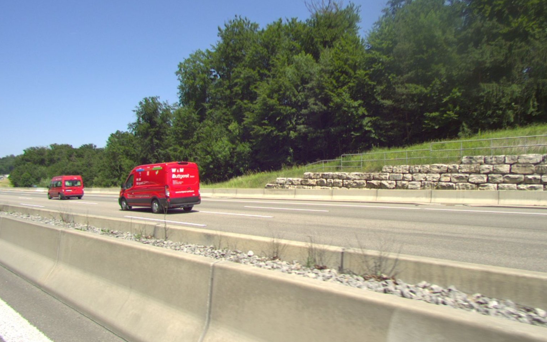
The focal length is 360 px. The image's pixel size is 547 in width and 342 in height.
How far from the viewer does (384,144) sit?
3915 centimetres

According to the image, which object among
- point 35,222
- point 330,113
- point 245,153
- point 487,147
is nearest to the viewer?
point 35,222

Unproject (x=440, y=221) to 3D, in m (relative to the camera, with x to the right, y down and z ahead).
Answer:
(6.02, 1.76, 12.90)

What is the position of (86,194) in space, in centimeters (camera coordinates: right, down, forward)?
(-1747, 215, 3343)

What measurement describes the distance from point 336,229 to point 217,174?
6.28m

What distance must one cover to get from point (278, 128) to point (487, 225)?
107 feet

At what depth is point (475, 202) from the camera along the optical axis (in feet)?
65.4

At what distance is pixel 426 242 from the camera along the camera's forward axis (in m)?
8.55

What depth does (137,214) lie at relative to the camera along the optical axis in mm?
18085

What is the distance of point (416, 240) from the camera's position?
8919 millimetres

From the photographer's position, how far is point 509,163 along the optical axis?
22383mm

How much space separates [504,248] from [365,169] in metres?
22.0

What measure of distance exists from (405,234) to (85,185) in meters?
31.8

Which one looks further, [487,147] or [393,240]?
[487,147]

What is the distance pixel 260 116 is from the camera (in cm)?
4389

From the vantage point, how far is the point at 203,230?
37.4 ft

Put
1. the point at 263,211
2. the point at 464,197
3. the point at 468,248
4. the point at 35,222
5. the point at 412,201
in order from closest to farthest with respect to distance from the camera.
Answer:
the point at 468,248 < the point at 35,222 < the point at 263,211 < the point at 464,197 < the point at 412,201

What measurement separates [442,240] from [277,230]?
4698mm

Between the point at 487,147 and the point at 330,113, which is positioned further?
the point at 330,113

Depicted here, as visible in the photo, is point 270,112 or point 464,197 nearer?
point 464,197

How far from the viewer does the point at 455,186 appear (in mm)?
24078

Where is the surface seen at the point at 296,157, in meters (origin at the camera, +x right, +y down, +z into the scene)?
(2.81, -1.55, 43.78)

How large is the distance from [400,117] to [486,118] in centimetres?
838
